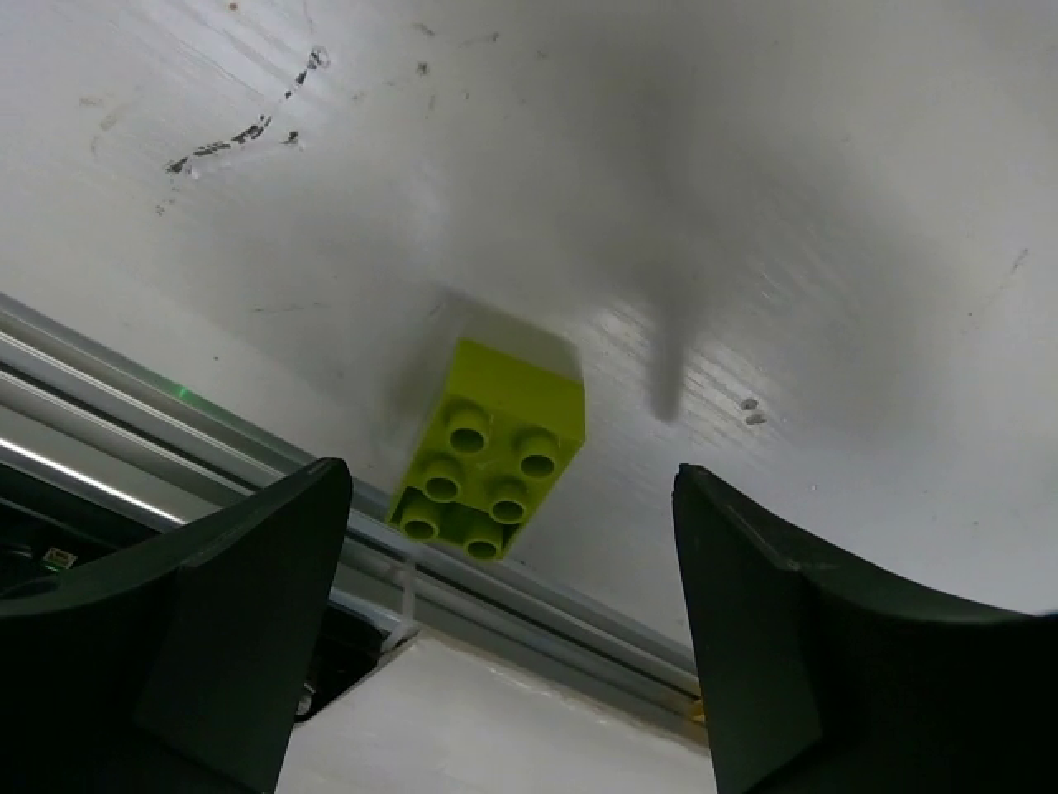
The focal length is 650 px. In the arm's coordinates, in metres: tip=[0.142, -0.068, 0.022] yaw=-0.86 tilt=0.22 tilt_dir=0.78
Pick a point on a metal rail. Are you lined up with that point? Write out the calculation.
Metal rail: at (200, 447)
Going straight down, the gripper lands at: (502, 475)
Gap right in the image ≈ -0.083 m
Gap up in the image ≈ -0.013 m (measured in the arm's xy plane; from this camera angle, the point appears above the landing spot)
Image right, in the arm's axes = (cos(yaw), sin(yaw)) = (cos(-0.86), sin(-0.86)) = (0.652, -0.758)
Image up, in the arm's axes = (-sin(yaw), cos(yaw)) = (0.758, 0.652)
Move = gap right * image right + gap up * image up = -0.083 * (0.652, -0.758) + (-0.013) * (0.758, 0.652) = (-0.064, 0.054) m
New position = tip + move = (0.142, -0.068) + (-0.064, 0.054) = (0.078, -0.014) m
Length of the move = sqrt((-0.064)^2 + 0.054^2) = 0.084 m
Lined up (within 0.02 m)? 0.084 >= 0.02, so no
